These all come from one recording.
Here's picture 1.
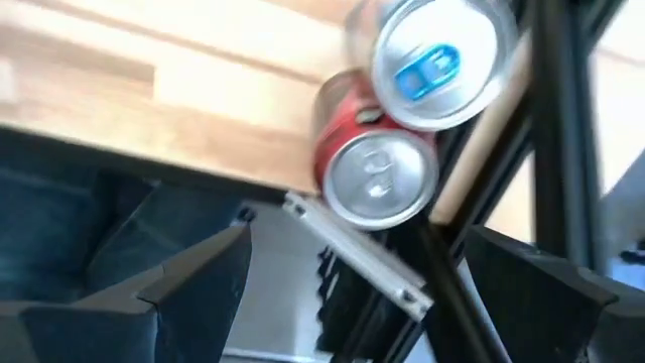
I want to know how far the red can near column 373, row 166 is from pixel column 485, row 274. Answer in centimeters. 7.7
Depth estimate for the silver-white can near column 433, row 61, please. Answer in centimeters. 12.1
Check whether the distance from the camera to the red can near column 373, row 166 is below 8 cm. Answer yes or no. No
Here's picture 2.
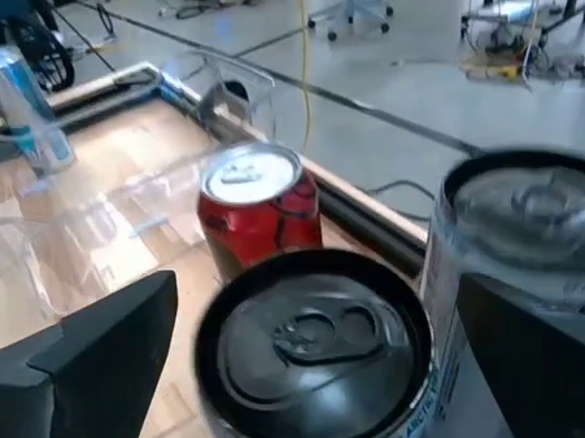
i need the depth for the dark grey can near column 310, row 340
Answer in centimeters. 9.7
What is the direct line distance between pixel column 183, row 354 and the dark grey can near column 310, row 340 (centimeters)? 21.3
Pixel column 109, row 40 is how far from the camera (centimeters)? 402.5
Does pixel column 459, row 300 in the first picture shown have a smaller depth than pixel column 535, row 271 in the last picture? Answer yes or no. No
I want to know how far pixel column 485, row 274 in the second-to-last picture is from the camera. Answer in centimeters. 9.4
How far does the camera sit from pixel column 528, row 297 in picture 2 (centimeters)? 9.2
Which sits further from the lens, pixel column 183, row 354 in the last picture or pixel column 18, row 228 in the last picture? pixel column 18, row 228 in the last picture
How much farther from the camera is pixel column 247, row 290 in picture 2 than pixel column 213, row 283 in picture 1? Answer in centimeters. 3.4
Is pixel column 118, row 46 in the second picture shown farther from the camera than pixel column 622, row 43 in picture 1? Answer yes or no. Yes
